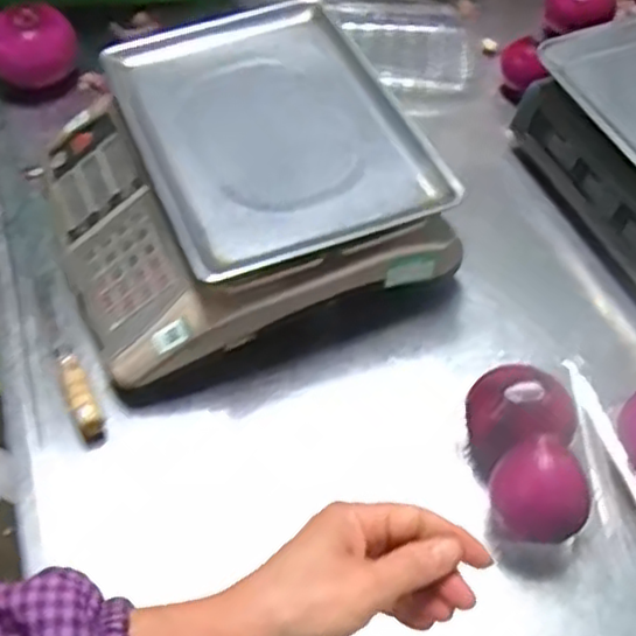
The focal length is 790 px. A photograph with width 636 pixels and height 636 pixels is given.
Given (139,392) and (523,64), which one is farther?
(523,64)

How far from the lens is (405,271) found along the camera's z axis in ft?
2.393

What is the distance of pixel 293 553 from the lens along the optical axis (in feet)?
1.225

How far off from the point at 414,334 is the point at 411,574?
0.383 metres

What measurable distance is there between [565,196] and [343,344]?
0.939 ft

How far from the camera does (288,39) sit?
0.805 metres

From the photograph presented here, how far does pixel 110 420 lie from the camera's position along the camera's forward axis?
688 millimetres

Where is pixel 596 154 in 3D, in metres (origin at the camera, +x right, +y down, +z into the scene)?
(0.272, -0.159, 0.779)

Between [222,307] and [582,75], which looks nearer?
[222,307]

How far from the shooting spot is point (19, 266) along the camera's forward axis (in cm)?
76.8

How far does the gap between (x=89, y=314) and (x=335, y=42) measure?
1.205ft

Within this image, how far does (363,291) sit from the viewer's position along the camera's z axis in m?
0.727

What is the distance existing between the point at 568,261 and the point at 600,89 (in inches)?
6.66

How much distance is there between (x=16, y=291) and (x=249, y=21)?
36.5cm

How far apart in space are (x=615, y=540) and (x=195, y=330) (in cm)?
38.3

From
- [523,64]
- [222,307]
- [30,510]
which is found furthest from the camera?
[523,64]

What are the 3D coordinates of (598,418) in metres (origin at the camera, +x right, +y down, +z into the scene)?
(0.232, 0.083, 0.651)

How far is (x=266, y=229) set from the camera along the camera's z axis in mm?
682

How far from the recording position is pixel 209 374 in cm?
70.5

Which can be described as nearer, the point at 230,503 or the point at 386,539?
the point at 386,539

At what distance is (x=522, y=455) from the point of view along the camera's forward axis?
588 mm

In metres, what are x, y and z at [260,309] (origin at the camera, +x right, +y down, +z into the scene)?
(-0.050, -0.007, 0.687)

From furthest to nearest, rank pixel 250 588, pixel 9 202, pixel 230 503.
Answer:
1. pixel 9 202
2. pixel 230 503
3. pixel 250 588
